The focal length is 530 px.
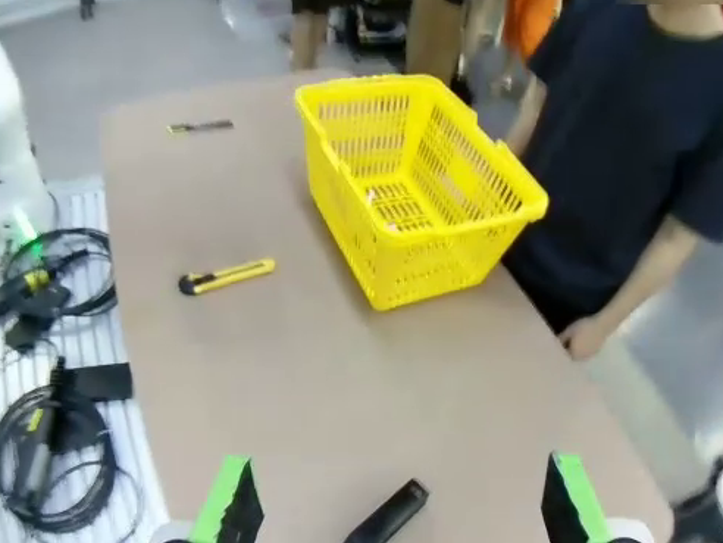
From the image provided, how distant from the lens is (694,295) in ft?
7.51

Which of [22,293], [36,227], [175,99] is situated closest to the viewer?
[22,293]

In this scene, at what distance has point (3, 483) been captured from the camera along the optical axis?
0.63 meters

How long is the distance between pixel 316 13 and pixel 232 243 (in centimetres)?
187.3

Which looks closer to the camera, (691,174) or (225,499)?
(225,499)

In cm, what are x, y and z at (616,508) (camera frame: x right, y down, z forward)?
(33.3, 30.9, 59.9)

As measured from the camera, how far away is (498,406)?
0.69 meters

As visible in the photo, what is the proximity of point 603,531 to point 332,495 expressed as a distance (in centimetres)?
53.1

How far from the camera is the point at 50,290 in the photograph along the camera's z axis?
86.0 cm

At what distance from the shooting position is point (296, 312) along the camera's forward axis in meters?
0.75

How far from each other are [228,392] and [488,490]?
34.7 centimetres

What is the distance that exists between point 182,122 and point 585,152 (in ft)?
2.52

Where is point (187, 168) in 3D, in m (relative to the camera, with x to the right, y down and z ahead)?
(-0.317, -0.188, 0.928)

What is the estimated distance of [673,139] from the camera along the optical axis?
0.68 m

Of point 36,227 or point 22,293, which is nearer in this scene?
point 22,293

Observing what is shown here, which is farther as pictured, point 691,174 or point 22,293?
point 22,293

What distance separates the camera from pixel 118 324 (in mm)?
862

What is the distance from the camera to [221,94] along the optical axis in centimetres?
111.2

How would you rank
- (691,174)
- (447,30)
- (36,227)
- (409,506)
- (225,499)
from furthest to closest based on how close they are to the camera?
(447,30) > (36,227) > (691,174) > (409,506) > (225,499)

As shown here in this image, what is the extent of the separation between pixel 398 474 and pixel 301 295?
294 mm

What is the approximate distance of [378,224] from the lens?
0.61m

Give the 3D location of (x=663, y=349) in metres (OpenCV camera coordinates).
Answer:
(1.294, 0.323, 2.027)

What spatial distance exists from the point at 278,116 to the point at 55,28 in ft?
10.55
